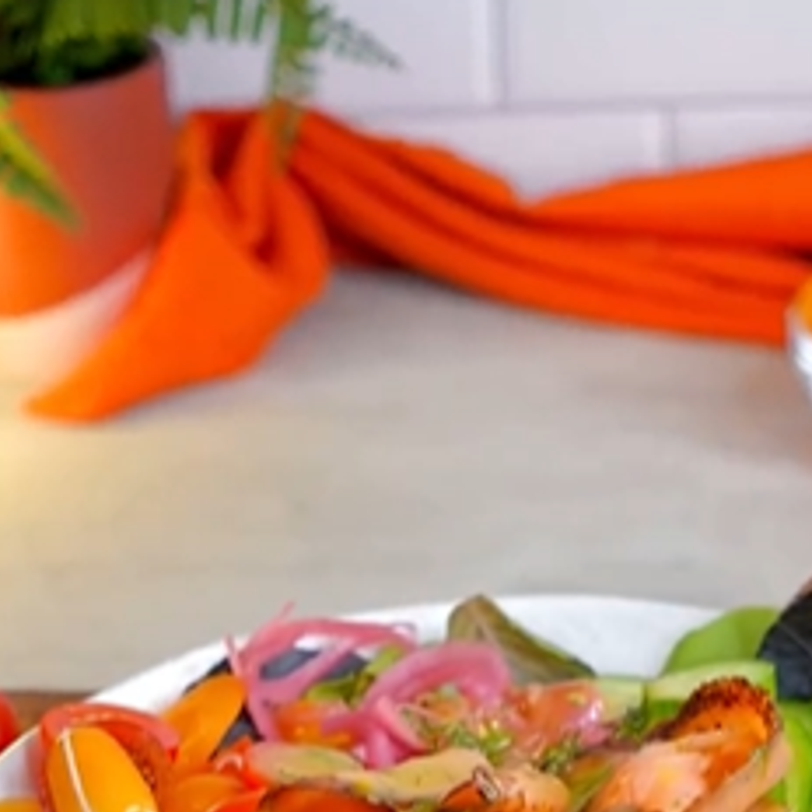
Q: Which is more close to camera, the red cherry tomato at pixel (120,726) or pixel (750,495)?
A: The red cherry tomato at pixel (120,726) is closest.
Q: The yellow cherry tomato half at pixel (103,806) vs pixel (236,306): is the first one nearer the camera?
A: yes
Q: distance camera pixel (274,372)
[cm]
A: Looks like 146.7 cm.
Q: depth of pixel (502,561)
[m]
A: Around 1.324 m.
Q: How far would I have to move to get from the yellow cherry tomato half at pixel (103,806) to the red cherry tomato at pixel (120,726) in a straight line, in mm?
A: approx 45 mm
